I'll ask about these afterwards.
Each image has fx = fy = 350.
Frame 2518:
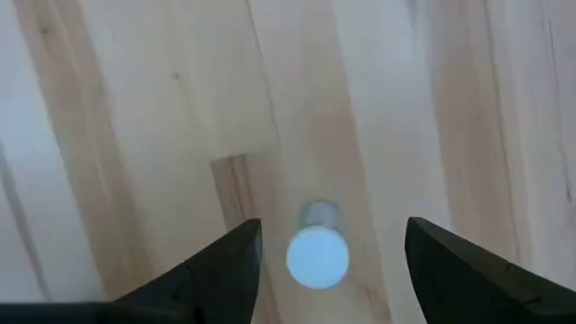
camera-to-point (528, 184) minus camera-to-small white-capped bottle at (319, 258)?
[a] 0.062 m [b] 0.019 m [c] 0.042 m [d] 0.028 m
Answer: c
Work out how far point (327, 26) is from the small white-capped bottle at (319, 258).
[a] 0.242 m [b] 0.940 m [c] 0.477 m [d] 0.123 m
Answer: d
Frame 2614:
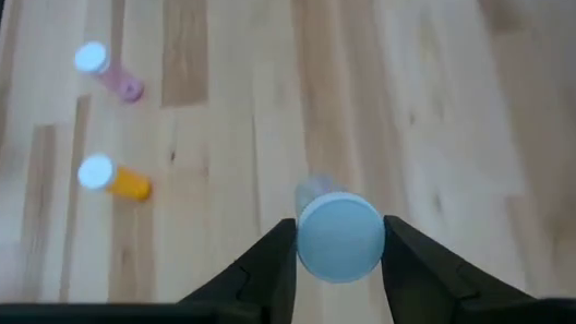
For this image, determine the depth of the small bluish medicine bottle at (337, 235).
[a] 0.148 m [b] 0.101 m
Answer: b
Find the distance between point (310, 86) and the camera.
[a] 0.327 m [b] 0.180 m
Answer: a
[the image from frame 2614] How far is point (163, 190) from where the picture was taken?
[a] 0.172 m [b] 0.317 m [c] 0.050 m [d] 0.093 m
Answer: b
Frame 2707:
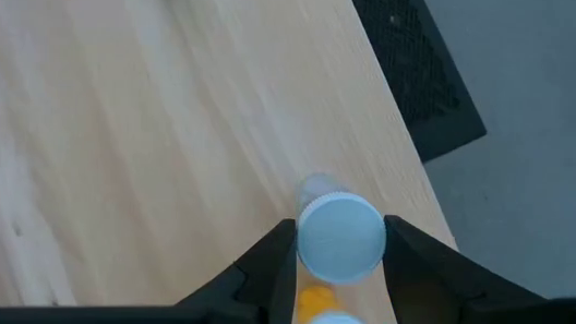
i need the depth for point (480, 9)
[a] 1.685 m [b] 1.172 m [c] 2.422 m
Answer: b
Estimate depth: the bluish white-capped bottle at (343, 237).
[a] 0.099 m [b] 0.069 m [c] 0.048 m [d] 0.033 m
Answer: a
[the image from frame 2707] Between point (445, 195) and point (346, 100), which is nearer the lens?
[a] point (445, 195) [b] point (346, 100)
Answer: b
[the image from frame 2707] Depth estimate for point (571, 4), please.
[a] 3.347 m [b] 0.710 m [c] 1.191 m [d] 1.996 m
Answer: c
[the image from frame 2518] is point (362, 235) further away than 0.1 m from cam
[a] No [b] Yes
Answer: b
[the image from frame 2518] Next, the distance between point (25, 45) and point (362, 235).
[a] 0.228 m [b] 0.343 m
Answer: a
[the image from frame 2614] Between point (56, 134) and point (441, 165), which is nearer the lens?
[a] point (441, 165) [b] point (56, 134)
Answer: a
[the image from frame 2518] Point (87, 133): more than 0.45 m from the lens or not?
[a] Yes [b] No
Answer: b
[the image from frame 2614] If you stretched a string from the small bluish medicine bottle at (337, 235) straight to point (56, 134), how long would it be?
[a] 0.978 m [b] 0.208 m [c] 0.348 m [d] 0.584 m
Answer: c
